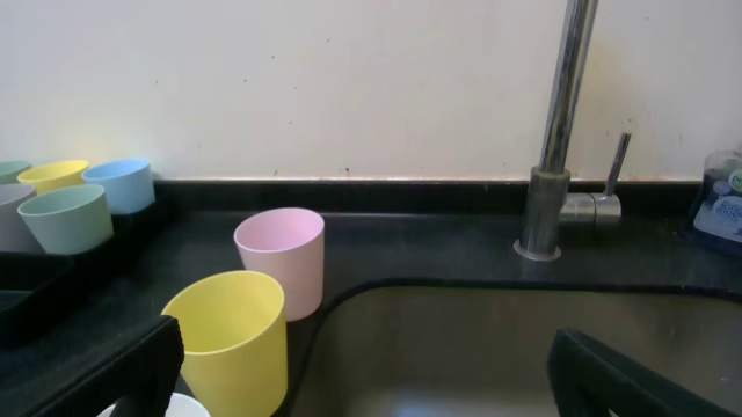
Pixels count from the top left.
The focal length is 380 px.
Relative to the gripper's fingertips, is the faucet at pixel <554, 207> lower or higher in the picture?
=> Higher
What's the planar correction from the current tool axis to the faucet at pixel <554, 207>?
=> Right: 7.0 inches and down: 3.9 inches
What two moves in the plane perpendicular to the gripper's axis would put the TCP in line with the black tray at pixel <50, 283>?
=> Left: 11.3 inches and down: 5.6 inches
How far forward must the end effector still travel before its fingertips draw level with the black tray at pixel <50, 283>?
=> ~7.4 inches
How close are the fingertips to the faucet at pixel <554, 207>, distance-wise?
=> ~13.0 inches
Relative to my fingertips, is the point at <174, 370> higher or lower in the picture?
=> Lower
